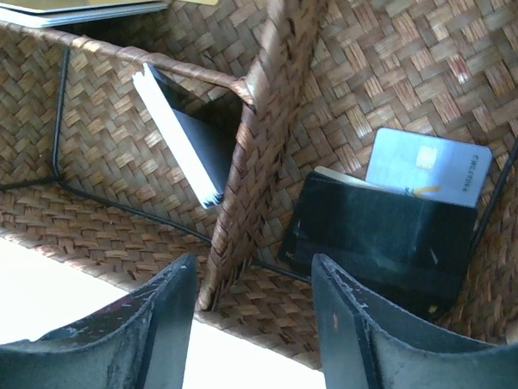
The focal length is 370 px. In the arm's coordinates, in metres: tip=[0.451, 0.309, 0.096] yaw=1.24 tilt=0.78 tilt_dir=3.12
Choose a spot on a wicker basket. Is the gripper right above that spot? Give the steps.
Wicker basket: pixel (318, 71)
Spot straight below the gripper: (290, 230)
Gap right in the picture ≈ 0.015 m
Gap up in the picture ≈ 0.086 m
Picture right, in the arm's axes = (cos(yaw), sin(yaw)) = (cos(1.24), sin(1.24)) = (0.325, 0.946)
Picture up, in the arm's axes = (-sin(yaw), cos(yaw)) = (-0.946, 0.325)
Move = gap right · picture right + gap up · picture up = 0.015 · (0.325, 0.946) + 0.086 · (-0.946, 0.325) = (-0.076, 0.042) m
Goal = tip + move = (0.451, 0.309) + (-0.076, 0.042) = (0.375, 0.351) m
Distance to move = √((-0.076)² + 0.042²) = 0.087 m
Lined up (within 0.02 m)? 0.087 ≥ 0.02, so no
